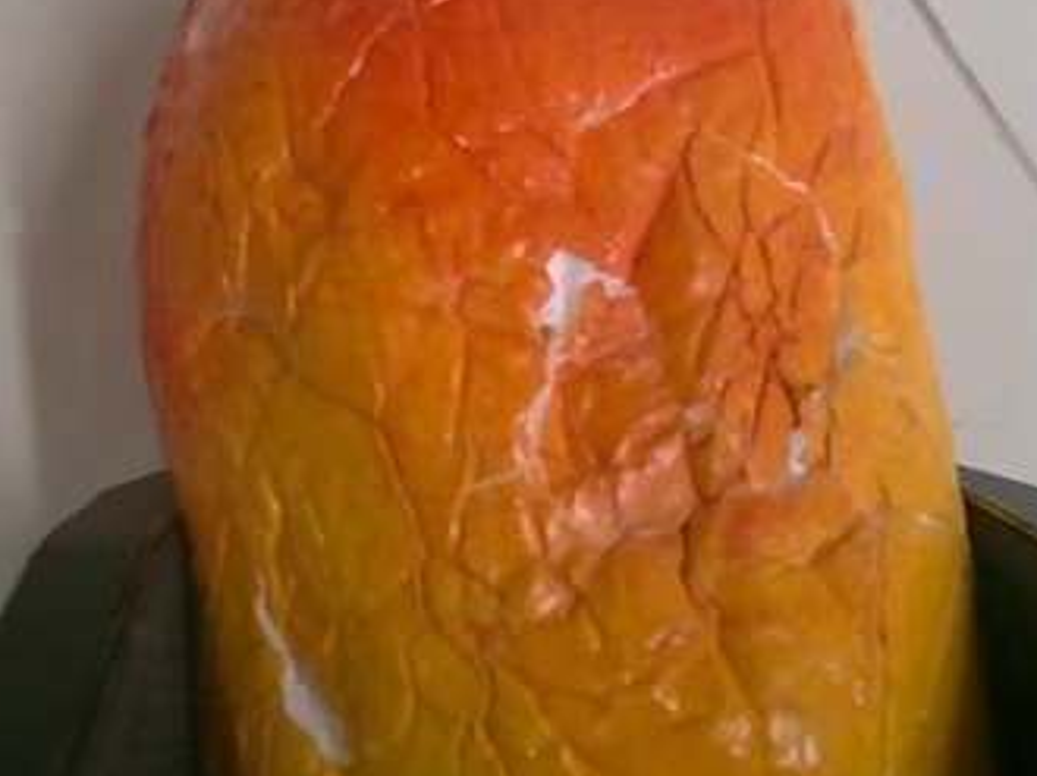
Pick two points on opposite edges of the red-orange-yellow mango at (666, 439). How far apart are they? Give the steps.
Real span ≈ 4.4 cm
Edges: (186, 524), (938, 391)
Span in pixels = √((938 − 186)² + (524 − 391)²) = 764 px
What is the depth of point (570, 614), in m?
0.063
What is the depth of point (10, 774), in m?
0.060
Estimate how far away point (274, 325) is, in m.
0.069
